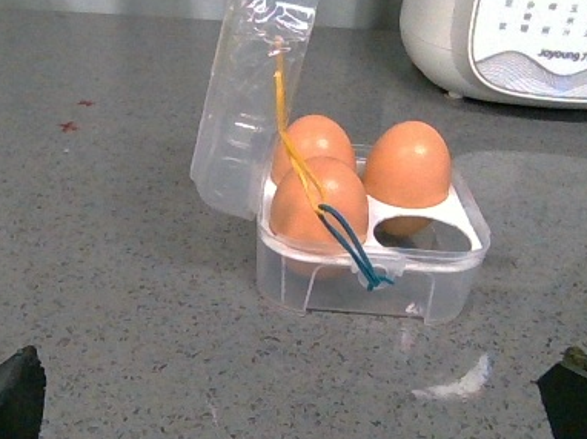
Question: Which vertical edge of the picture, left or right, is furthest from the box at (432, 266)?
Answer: left

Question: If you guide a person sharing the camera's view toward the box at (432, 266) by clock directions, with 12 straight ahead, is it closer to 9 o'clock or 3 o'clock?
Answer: 3 o'clock

